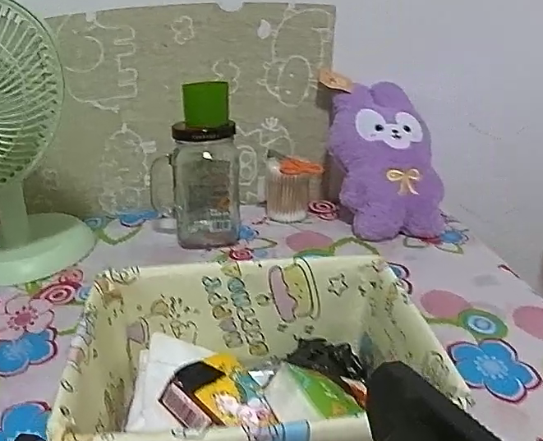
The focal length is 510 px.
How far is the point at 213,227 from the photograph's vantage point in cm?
56.7

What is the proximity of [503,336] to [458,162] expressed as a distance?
0.403 metres

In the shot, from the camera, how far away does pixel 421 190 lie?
0.602 metres

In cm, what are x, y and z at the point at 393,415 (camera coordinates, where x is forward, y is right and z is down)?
(8.7, 2.3, 3.6)

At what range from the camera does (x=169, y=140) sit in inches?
26.45

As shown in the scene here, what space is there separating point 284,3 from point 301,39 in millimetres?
55

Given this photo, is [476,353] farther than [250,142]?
No

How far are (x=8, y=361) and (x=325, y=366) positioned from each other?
27.0 centimetres

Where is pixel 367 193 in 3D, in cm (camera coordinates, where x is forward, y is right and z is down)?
(60.1, 11.5, -3.4)

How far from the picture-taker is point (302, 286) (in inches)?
13.25

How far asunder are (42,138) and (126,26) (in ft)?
0.757

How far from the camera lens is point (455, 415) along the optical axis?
76mm

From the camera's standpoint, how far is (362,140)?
2.025 ft

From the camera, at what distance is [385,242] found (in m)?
0.600

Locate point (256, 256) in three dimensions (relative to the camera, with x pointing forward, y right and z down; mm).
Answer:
(559, -16, 40)

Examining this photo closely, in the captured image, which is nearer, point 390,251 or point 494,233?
point 390,251

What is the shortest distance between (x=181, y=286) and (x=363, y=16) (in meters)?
0.500

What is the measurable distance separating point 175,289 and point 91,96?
16.23 inches

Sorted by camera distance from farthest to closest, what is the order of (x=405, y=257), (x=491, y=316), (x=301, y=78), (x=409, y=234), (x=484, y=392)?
(x=301, y=78) → (x=409, y=234) → (x=405, y=257) → (x=491, y=316) → (x=484, y=392)

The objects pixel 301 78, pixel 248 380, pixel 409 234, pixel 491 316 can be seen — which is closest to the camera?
pixel 248 380

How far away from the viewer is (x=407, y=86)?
27.59 inches

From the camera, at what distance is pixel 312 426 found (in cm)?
19.5

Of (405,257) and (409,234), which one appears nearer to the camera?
(405,257)
